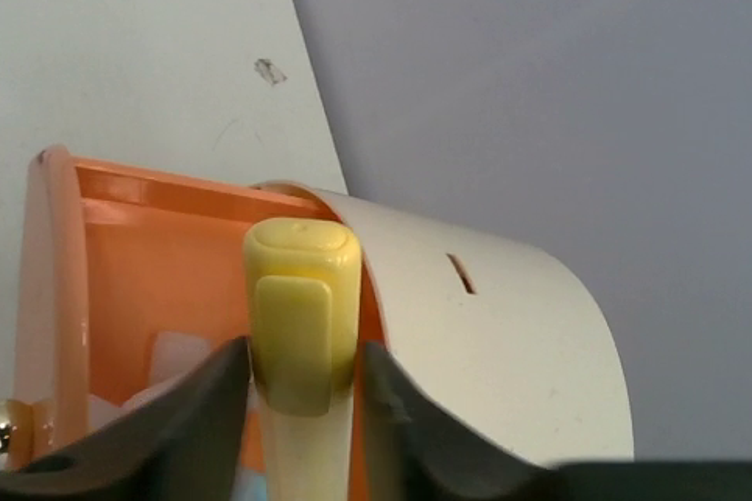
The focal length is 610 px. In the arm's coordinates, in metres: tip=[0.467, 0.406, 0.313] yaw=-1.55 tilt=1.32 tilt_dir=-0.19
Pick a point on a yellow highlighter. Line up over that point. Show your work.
Yellow highlighter: at (298, 355)
Where the gripper would land: (303, 353)
Offset right in the picture ~ -0.008 m
Offset up in the picture ~ -0.004 m
Picture right, in the arm's axes = (cos(yaw), sin(yaw)) = (cos(-1.55), sin(-1.55)) = (0.021, -1.000)
Picture up, in the arm's axes = (-sin(yaw), cos(yaw)) = (1.000, 0.021)
Move = offset right * picture right + offset up * picture up = -0.008 * (0.021, -1.000) + (-0.004) * (1.000, 0.021) = (-0.004, 0.008) m
New position = tip + move = (0.467, 0.406) + (-0.004, 0.008) = (0.463, 0.414) m
Distance to move = sqrt((-0.004)**2 + 0.008**2) = 0.009 m
Lined up already (within 0.02 m)? 0.009 < 0.02, so yes
